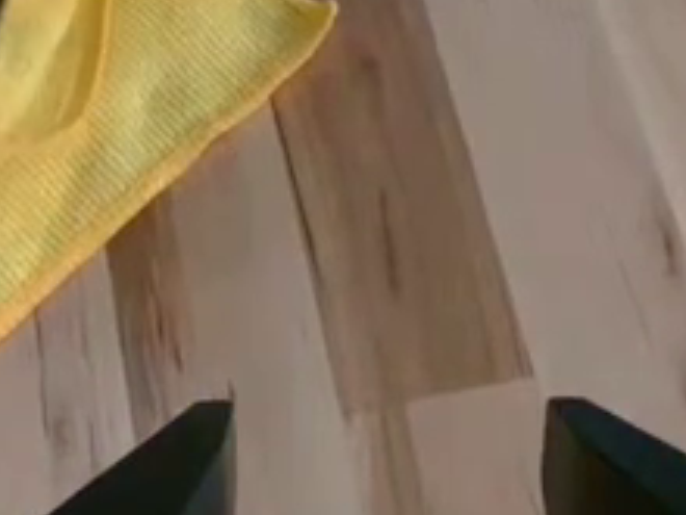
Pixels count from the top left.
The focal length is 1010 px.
Estimate how far from the lens the spot at pixel <138, 57> is.
(A) 12.8cm
(B) 24.2cm
(C) 3.6cm
(D) 6.8cm
(B) 24.2cm
the spot at pixel <260, 385> further from lens than the spot at pixel <559, 79>
(A) No
(B) Yes
(A) No
Any idea how far the spot at pixel <160, 338> is from the spot at pixel <428, 245>?
(A) 6.4cm
(B) 14.0cm
(A) 6.4cm
Report the depth value at the spot at pixel <42, 57>.
(A) 23.8cm
(B) 35.0cm
(A) 23.8cm
